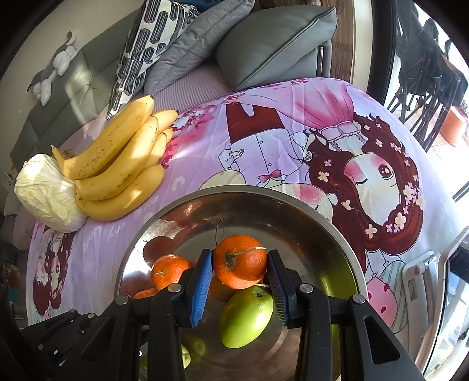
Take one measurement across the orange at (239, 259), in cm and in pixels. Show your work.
True span ≈ 3.6 cm
Edges: (239, 234), (239, 289)
Apparent span = 289 - 234 = 55 px
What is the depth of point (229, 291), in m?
0.14
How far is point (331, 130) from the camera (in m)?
0.20
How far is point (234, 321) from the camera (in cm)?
11.2
